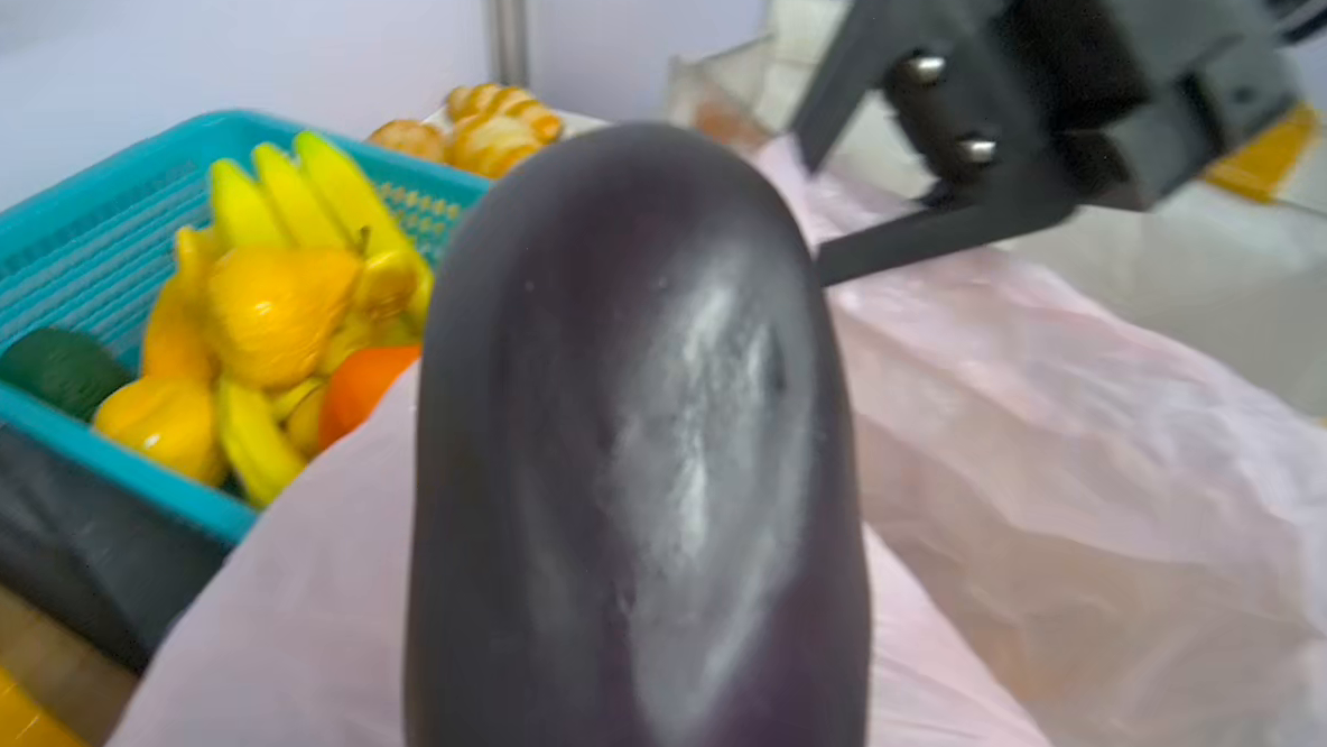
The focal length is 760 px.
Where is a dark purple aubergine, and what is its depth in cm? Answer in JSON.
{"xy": [637, 570], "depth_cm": 6.1}
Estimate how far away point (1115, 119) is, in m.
0.151
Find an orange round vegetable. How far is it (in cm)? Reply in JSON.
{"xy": [345, 387], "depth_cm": 34.8}
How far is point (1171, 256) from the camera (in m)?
0.337
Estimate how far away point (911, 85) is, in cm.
17.3
